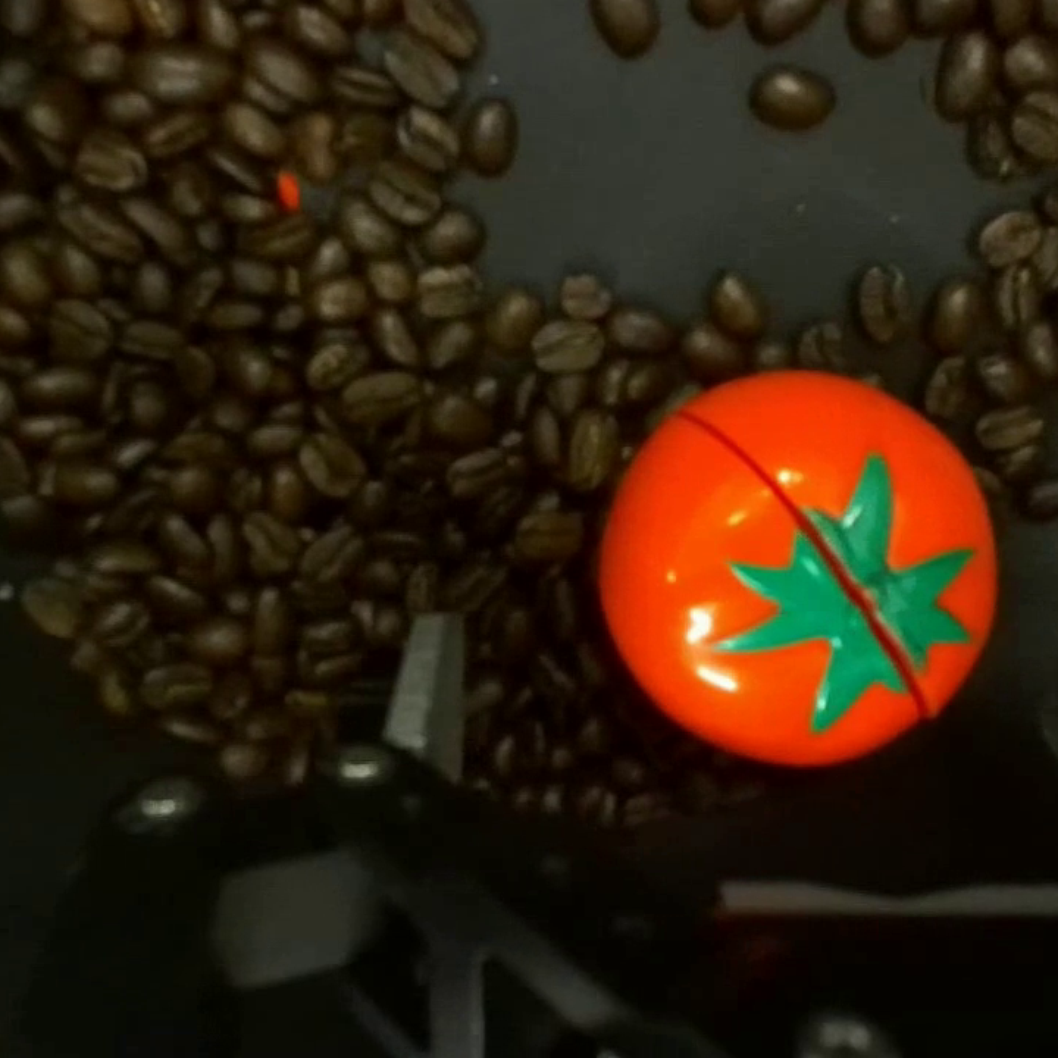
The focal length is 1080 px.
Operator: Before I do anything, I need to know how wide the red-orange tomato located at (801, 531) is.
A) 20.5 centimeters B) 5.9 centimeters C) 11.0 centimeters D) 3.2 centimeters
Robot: B) 5.9 centimeters
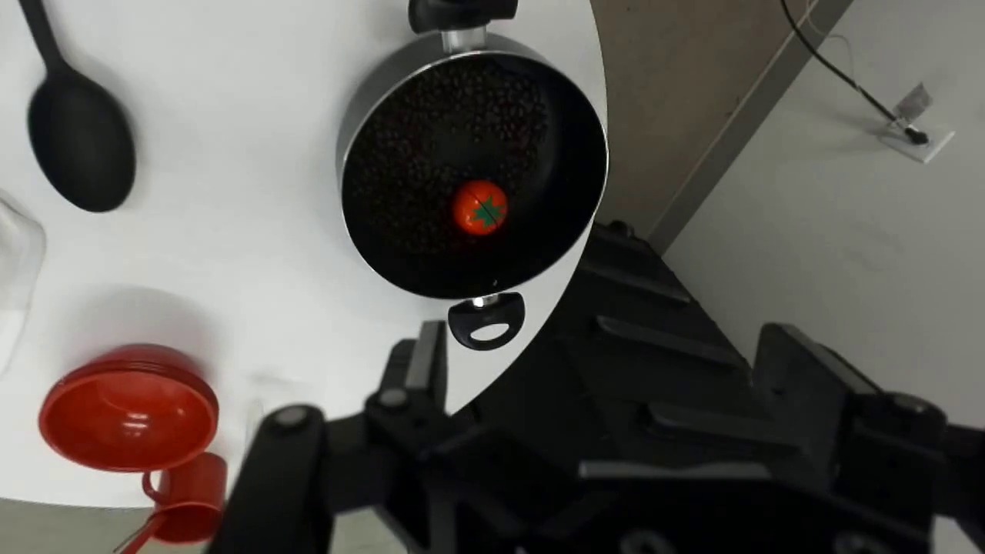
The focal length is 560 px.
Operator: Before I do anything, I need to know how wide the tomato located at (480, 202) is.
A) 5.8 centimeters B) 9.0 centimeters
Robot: A) 5.8 centimeters
